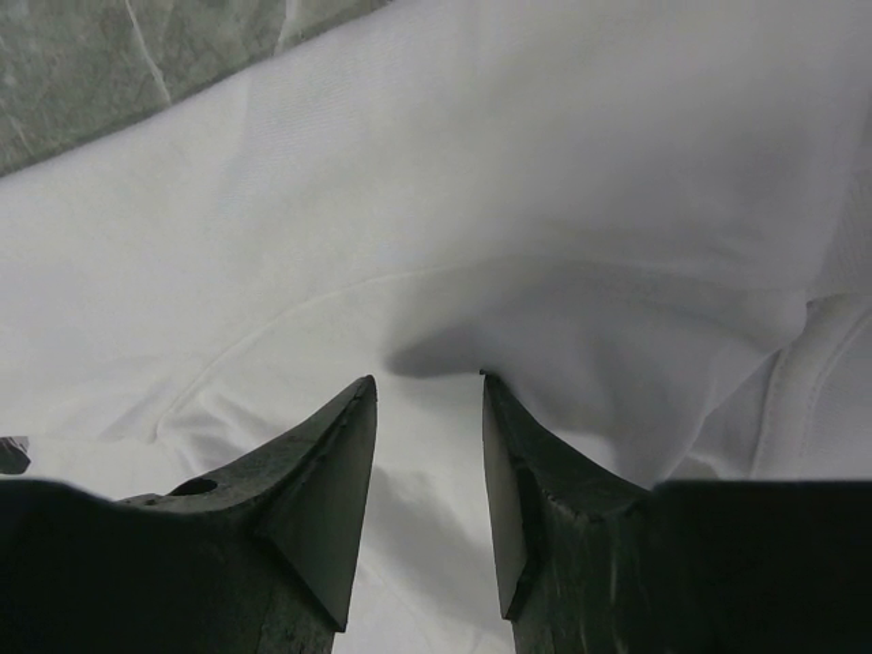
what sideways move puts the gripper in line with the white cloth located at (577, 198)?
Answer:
31mm to the right
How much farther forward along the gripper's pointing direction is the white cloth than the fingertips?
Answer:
8mm
